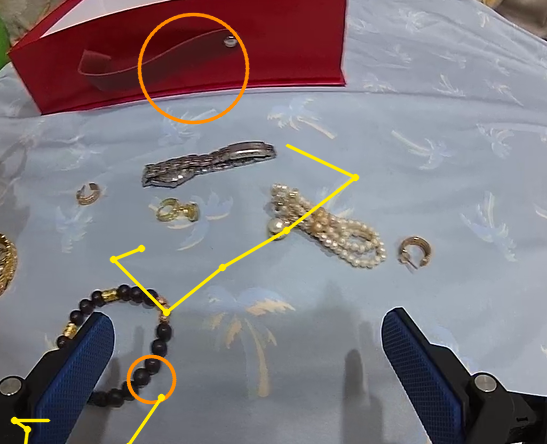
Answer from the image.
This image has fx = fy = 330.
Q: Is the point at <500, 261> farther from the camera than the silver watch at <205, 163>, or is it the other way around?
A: silver watch at <205, 163>
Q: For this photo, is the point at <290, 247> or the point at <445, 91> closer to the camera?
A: point at <290, 247>
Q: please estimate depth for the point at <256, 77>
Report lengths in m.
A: 0.275
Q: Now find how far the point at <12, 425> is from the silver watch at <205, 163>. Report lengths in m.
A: 0.185
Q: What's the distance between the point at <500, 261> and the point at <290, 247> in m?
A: 0.125
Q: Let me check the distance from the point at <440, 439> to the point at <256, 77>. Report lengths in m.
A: 0.286
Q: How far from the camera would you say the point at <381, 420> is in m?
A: 0.115
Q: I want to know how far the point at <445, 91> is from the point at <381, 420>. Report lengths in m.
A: 0.294
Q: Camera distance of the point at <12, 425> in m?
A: 0.045
